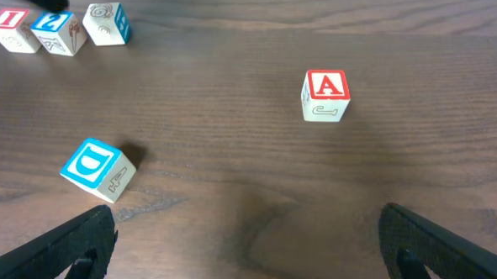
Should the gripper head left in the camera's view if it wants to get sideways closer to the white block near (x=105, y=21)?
Yes.

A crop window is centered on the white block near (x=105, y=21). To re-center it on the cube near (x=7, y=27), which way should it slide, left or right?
Left.

